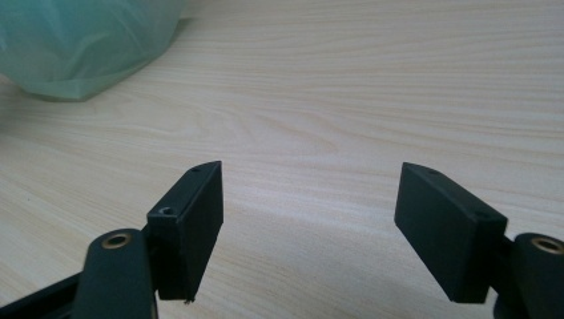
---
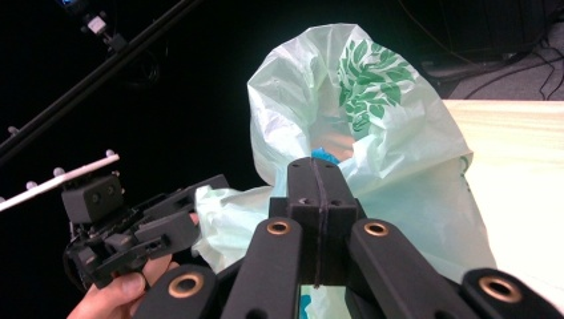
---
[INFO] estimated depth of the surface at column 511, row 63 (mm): 1383
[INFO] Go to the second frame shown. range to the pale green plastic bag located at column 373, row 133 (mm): 157
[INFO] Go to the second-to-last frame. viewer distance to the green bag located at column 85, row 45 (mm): 276
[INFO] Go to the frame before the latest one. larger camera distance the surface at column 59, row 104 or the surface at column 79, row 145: surface at column 59, row 104
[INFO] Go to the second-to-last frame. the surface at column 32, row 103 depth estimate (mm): 336
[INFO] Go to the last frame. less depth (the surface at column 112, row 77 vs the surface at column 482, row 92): surface at column 112, row 77
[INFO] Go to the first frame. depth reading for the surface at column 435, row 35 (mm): 226
